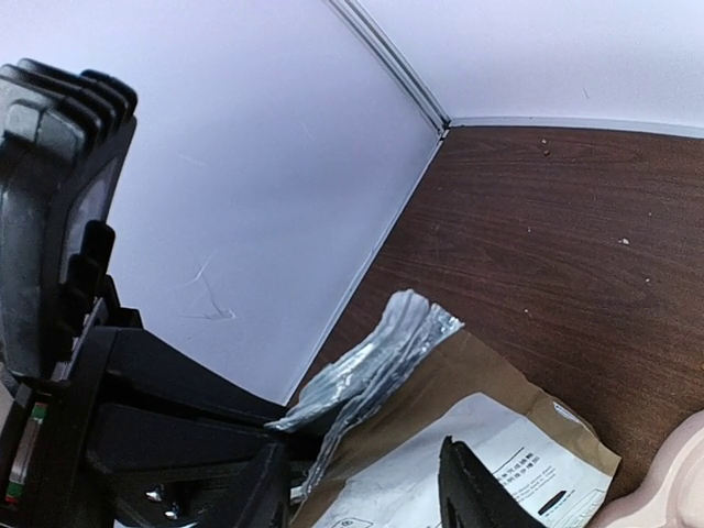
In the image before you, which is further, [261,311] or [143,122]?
[261,311]

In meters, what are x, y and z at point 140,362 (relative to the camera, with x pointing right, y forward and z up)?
(-0.062, 0.092, -0.029)

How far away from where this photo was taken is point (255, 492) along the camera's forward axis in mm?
67

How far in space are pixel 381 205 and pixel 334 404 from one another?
23.30 inches

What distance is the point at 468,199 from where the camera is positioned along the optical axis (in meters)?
0.54

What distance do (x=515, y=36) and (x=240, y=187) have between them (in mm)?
449

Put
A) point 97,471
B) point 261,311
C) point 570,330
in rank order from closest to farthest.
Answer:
1. point 97,471
2. point 570,330
3. point 261,311

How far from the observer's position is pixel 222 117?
1.559 feet

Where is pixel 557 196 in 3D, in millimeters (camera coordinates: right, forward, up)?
(260, 434, 85)

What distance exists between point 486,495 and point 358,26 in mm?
653

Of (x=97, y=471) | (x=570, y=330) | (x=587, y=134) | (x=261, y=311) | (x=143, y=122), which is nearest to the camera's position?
(x=97, y=471)

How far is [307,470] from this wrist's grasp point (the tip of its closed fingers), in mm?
23

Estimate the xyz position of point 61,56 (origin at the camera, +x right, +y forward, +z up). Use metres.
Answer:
(-0.376, 0.318, 0.260)

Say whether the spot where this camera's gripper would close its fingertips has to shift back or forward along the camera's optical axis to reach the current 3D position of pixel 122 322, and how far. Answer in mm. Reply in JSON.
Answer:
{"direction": "forward", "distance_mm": 22}

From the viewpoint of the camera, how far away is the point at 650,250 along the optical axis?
1.047 feet

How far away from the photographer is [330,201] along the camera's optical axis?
0.61 meters

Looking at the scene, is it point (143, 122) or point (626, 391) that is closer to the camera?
point (626, 391)

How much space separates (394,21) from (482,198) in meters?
0.33

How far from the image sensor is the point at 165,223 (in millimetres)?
464

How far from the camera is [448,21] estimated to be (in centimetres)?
46.4

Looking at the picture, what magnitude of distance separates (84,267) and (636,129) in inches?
22.64

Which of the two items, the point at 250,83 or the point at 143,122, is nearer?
the point at 143,122

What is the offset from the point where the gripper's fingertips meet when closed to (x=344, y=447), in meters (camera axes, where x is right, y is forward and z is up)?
(-0.006, 0.017, -0.004)

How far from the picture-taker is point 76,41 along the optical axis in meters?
0.33

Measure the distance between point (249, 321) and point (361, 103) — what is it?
40.6 cm

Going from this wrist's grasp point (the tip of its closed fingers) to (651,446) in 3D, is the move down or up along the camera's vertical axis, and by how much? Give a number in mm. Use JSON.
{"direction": "down", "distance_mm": 111}

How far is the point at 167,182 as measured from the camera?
0.45m
